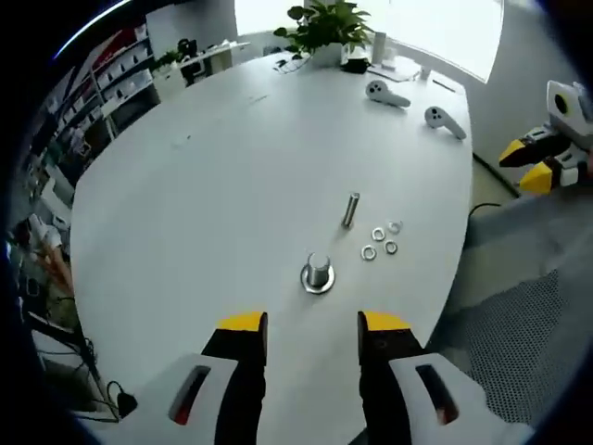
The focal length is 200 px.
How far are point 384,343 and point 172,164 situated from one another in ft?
1.515

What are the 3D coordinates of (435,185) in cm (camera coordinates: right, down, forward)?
(22.9, -7.3, 30.0)

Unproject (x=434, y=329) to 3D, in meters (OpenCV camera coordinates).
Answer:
(0.157, 0.131, 0.187)

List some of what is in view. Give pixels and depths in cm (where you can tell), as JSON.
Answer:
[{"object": "slimmer metal bolt", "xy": [350, 209], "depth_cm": 22.1}, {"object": "leafy green potted plant", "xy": [324, 28]}, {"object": "big round white worktop", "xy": [232, 167], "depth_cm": 31.7}]

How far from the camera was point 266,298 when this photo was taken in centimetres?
21.0

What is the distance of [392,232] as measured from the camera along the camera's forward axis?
0.252m

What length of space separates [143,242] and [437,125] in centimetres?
71.3

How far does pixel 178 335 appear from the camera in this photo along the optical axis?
17.7 centimetres

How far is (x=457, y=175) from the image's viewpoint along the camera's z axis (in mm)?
318

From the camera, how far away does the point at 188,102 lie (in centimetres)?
53.3

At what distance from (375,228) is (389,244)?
29 millimetres

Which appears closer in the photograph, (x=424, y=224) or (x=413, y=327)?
(x=413, y=327)

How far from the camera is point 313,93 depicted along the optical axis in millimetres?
484

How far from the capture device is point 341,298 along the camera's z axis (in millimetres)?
210

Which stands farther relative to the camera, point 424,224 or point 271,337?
point 424,224

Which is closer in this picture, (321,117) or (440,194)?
(440,194)

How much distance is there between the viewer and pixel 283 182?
296 millimetres

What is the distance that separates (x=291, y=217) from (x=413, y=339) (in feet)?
0.709
